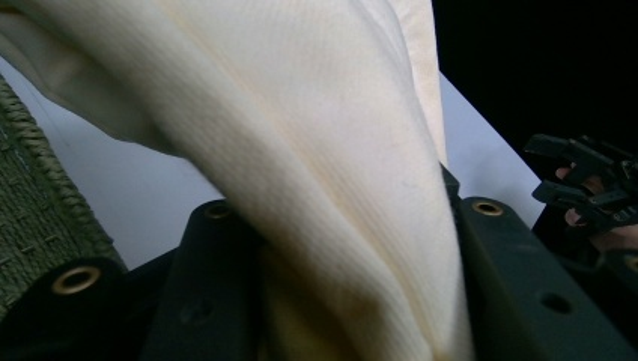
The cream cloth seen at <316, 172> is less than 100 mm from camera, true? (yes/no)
yes
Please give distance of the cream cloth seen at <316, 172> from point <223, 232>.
It comes to 30 mm.
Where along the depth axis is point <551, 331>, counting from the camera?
It's about 48 mm away.
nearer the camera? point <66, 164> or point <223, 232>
Looks like point <223, 232>.
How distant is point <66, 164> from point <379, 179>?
Looks like 257 mm.
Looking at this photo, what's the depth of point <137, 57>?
Roughly 56 mm.
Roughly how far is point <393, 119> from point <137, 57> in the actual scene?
Around 50 mm.
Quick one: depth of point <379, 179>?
Point <379, 179> sits about 65 mm away.
